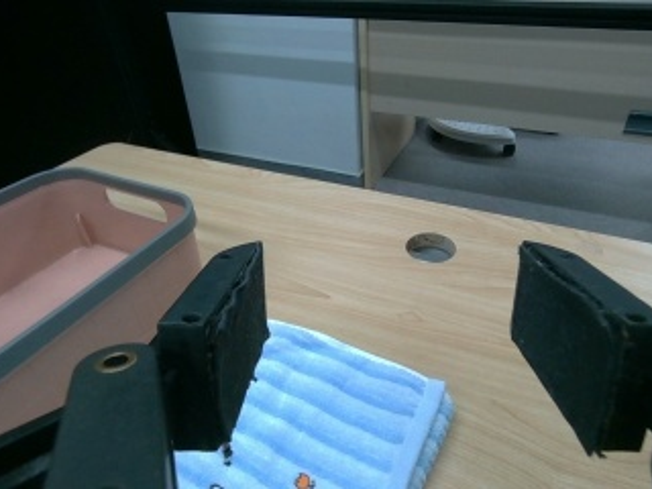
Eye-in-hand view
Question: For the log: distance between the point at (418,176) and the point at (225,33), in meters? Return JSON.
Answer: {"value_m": 0.87}

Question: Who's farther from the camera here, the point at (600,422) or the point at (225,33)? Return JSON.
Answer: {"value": "point at (225,33)"}

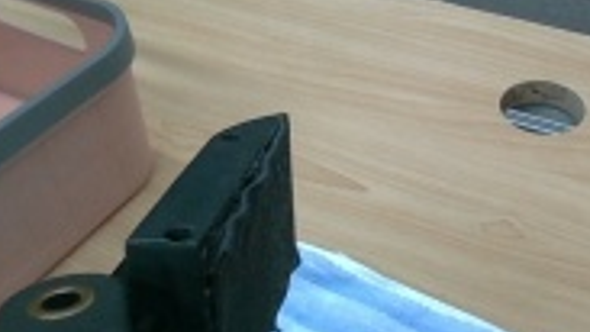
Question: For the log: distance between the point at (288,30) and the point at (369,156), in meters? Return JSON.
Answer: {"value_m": 0.14}

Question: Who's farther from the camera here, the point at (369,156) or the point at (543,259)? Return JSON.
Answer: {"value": "point at (369,156)"}

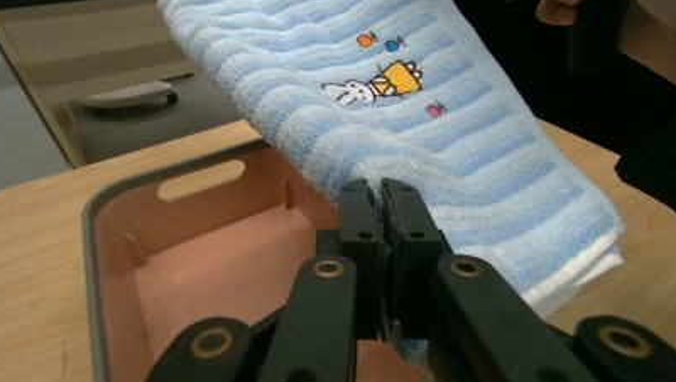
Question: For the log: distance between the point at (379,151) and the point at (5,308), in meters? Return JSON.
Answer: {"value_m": 0.37}

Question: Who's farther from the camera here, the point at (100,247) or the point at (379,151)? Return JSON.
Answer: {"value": "point at (100,247)"}

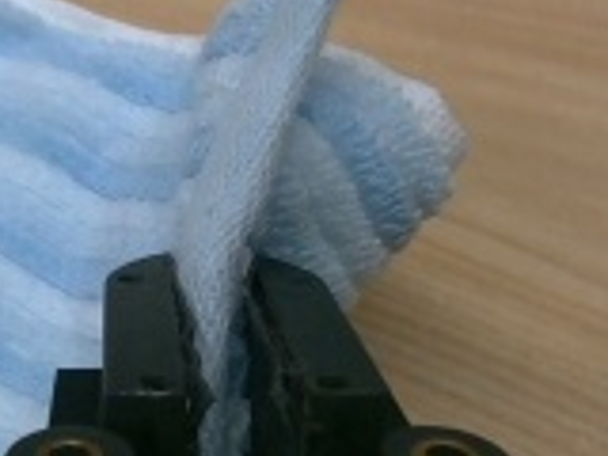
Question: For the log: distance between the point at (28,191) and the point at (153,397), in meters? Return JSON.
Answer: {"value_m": 0.08}

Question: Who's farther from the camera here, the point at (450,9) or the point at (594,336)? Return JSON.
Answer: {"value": "point at (450,9)"}

